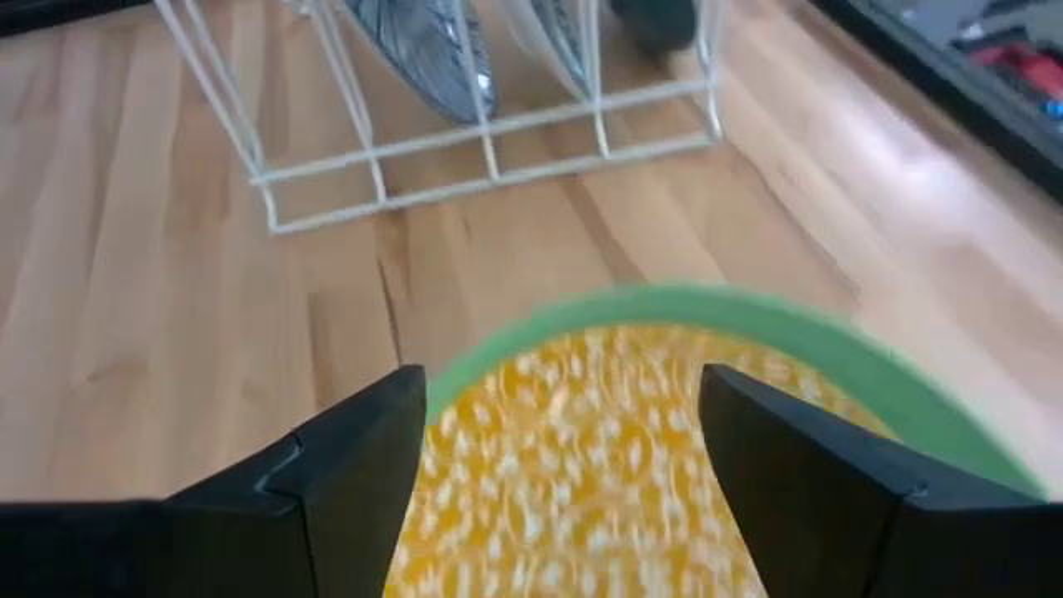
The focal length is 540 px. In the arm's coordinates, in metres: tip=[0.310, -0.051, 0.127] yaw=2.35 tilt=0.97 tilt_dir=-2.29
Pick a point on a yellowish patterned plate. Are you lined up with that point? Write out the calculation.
Yellowish patterned plate: at (615, 449)
Spot straight below the gripper: (587, 523)
Offset right in the picture ≈ 0.013 m
Offset up in the picture ≈ 0.029 m
Picture right, in the arm's axes = (cos(yaw), sin(yaw)) = (cos(2.35), sin(2.35)) = (-0.703, 0.711)
Picture up, in the arm's axes = (-sin(yaw), cos(yaw)) = (-0.711, -0.703)
Move = offset right × picture right + offset up × picture up = 0.013 × (-0.703, 0.711) + 0.029 × (-0.711, -0.703) = (-0.030, -0.011) m
Target = tip + move = (0.310, -0.051) + (-0.030, -0.011) = (0.280, -0.062) m
Distance to move = √((-0.030)² + (-0.011)²) = 0.032 m
Lined up (within 0.02 m)? 0.032 ≥ 0.02, so no
